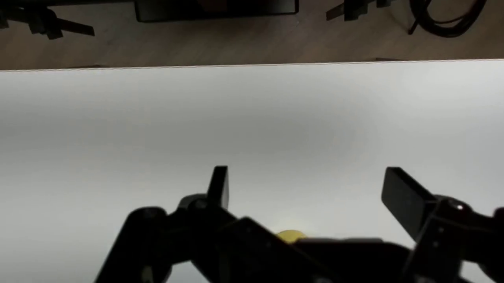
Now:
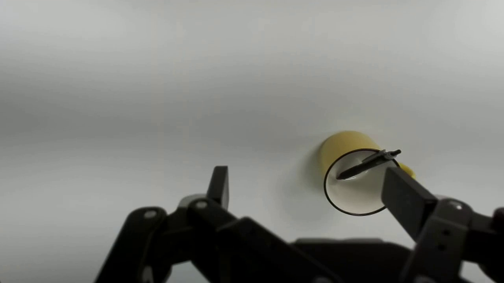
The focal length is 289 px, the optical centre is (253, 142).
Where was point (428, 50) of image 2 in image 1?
[340, 175]
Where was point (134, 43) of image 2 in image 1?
[118, 173]
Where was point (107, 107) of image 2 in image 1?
[93, 219]
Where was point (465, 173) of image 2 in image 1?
hidden
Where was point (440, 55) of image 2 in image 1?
[348, 178]
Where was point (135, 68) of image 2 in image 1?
[118, 190]
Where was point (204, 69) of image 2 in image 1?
[175, 190]
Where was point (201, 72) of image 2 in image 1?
[173, 192]
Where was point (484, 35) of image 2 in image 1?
[376, 165]
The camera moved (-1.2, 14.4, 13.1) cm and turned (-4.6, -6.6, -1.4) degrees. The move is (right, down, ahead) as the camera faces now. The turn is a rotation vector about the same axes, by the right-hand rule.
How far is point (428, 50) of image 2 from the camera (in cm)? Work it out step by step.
In image 1: (340, 175)
Lens distortion: small
Corrected for the turn = (340, 175) rotated by (4.6, 6.6, 1.4) degrees = (377, 155)
Disparity in y = 155 - 50 = 105 px
Pixels from centre = 155 - 142 = 13 px
Depth = (focal length × move down - pixels from centre × move ahead) / disparity = (289 × 14.4 - 13 × 13.1) / 105 = (4161.6 - 170.3) / 105 = 3991.3 / 105 = 38.0 cm
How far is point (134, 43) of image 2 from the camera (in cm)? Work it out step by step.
In image 1: (118, 173)
Lens distortion: small
Corrected for the turn = (118, 173) rotated by (4.6, 6.6, 1.4) degrees = (157, 146)
Disparity in y = 146 - 43 = 103 px
Pixels from centre = 146 - 142 = 4 px
Depth = (focal length × move down - pixels from centre × move ahead) / disparity = (289 × 14.4 - 4 × 13.1) / 103 = (4161.6 - 52.4) / 103 = 4109.2 / 103 = 39.9 cm
